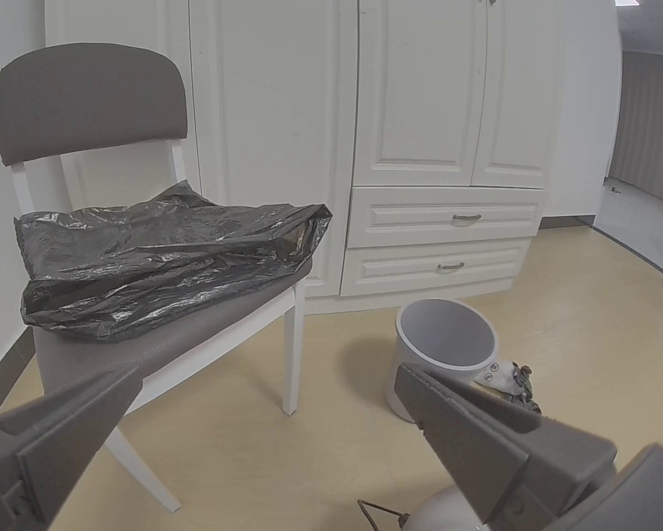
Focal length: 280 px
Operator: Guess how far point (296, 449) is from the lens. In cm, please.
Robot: Estimated at 57.0 cm.
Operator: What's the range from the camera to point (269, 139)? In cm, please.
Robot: Roughly 62.6 cm.
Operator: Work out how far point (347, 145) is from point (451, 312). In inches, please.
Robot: Best guess: 19.3 in.
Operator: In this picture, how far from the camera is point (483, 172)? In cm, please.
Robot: Estimated at 83.5 cm.
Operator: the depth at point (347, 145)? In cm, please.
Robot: 68.5 cm, roughly.
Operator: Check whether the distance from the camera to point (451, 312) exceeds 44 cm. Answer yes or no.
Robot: yes
